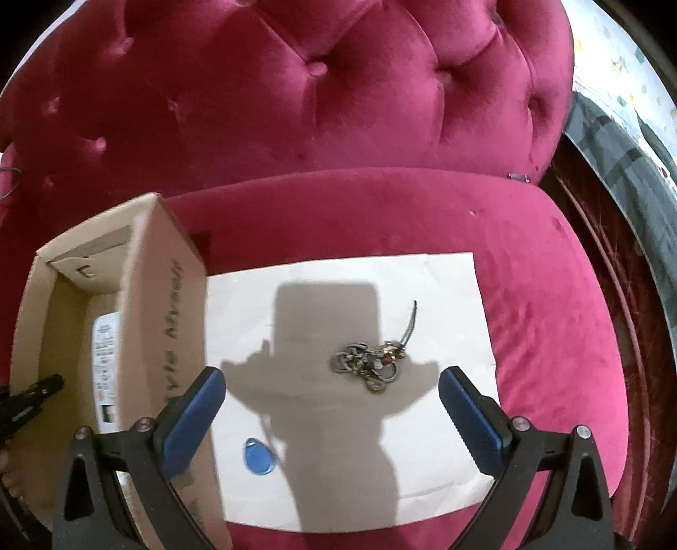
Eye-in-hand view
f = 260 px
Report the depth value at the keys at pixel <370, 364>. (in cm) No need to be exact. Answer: 21 cm
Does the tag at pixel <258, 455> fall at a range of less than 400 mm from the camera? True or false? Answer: True
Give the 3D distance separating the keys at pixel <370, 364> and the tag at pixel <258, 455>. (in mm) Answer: 125 mm
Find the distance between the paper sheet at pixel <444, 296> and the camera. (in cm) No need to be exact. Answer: 24 cm
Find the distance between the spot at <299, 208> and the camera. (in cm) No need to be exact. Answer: 30 cm
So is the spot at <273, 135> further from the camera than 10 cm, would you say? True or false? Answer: True
